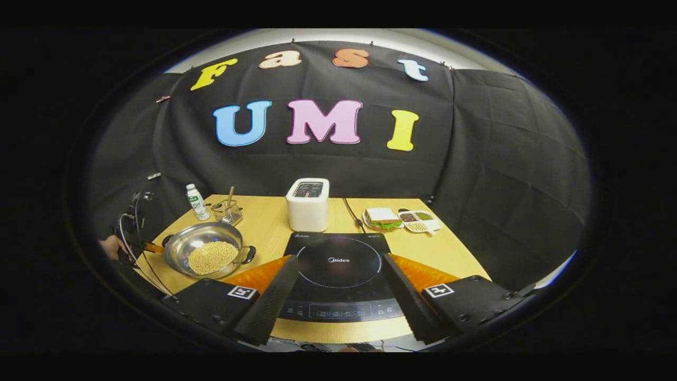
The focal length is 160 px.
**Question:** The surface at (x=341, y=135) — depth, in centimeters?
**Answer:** ~69 cm.

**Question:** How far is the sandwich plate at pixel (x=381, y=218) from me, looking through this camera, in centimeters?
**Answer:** ~51 cm.

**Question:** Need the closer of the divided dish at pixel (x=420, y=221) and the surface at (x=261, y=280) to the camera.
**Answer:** The surface at (x=261, y=280).

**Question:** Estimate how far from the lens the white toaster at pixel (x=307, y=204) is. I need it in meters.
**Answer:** ~0.44 m.

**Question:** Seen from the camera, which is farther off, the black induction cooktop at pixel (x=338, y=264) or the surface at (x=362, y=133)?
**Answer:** The surface at (x=362, y=133).

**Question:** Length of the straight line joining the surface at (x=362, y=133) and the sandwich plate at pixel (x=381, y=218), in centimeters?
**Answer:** ~46 cm.

